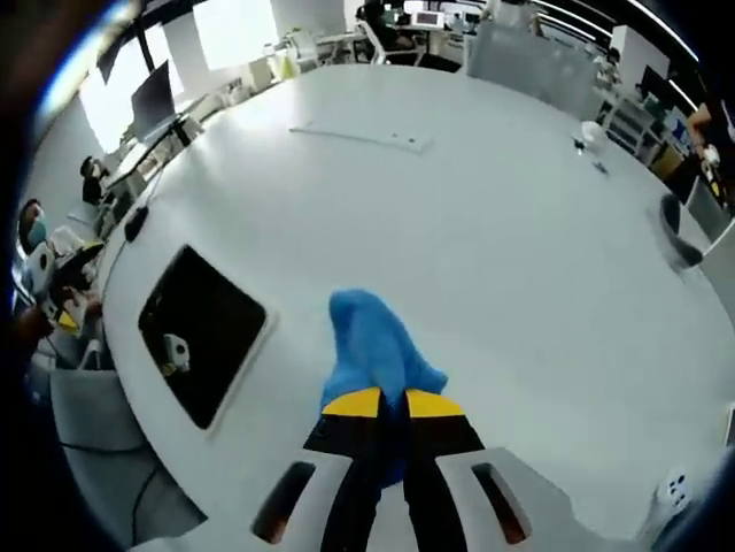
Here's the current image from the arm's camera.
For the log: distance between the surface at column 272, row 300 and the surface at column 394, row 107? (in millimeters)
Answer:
459 millimeters.
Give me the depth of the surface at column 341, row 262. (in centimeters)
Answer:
24.7 centimeters.
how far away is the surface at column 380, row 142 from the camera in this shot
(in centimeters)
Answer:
35.2 centimeters.
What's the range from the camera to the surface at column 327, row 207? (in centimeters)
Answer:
28.6 centimeters.
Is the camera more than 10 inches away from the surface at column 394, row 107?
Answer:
Yes.
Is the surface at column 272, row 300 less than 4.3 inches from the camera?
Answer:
No.
